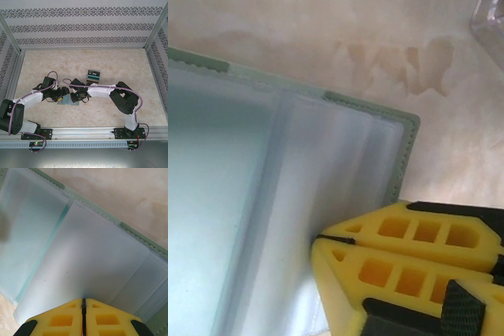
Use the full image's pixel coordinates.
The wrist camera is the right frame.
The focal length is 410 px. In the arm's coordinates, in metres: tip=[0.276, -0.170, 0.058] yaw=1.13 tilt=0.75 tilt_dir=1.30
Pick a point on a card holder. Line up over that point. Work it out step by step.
Card holder: at (176, 166)
Going straight down, the gripper lands at: (212, 234)
Gap right in the picture ≈ -0.009 m
Gap up in the picture ≈ 0.023 m
Picture right, in the arm's axes = (cos(yaw), sin(yaw)) = (cos(1.13), sin(1.13)) = (0.427, 0.904)
Picture up, in the arm's axes = (-sin(yaw), cos(yaw)) = (-0.904, 0.427)
Move = gap right · picture right + gap up · picture up = -0.009 · (0.427, 0.904) + 0.023 · (-0.904, 0.427) = (-0.025, 0.002) m
Target = tip + move = (0.276, -0.170) + (-0.025, 0.002) = (0.251, -0.168) m
Distance to move = √((-0.025)² + 0.002²) = 0.025 m
Lined up before moving (within 0.02 m)? 0.025 ≥ 0.02, so no
